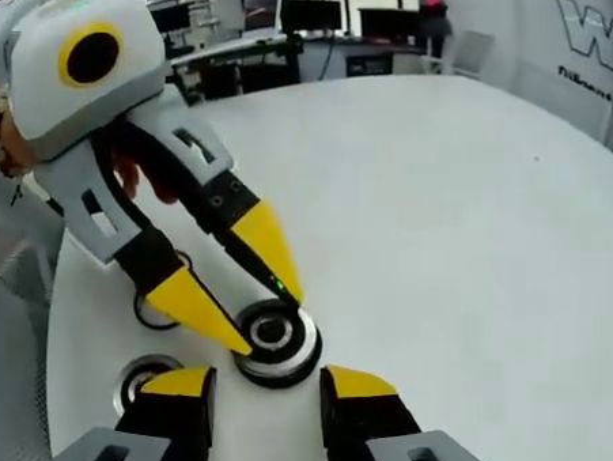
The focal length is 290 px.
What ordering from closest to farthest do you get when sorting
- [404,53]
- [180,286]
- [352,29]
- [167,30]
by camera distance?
[180,286], [404,53], [167,30], [352,29]

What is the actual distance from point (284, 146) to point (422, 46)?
239.7cm

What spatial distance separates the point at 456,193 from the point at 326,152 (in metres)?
0.144

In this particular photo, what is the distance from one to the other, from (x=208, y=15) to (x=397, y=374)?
583.9cm

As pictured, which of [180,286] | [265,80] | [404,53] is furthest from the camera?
[265,80]

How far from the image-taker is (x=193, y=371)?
93 millimetres

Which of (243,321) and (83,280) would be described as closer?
(243,321)

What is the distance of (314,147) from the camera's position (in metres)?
0.320

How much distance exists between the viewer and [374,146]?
0.322m

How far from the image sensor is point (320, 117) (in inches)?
15.86

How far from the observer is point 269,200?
24.1 centimetres

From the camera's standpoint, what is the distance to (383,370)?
129 millimetres

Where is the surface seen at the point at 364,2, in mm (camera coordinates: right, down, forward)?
(883, -2951, 2833)

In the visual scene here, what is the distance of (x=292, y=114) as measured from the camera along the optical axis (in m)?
0.418

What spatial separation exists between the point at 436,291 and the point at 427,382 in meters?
0.061

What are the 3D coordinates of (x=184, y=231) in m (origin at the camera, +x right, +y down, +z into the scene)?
(-0.096, 0.001, 0.211)

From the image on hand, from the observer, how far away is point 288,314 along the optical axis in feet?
0.434

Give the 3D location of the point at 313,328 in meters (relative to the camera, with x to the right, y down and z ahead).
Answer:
(0.004, 0.045, 0.128)

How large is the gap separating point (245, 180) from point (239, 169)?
0.025 m

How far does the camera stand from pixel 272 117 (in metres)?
0.411

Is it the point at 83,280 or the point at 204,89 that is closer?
the point at 83,280

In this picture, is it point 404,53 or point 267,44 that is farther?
point 404,53

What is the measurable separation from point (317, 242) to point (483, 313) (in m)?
0.123
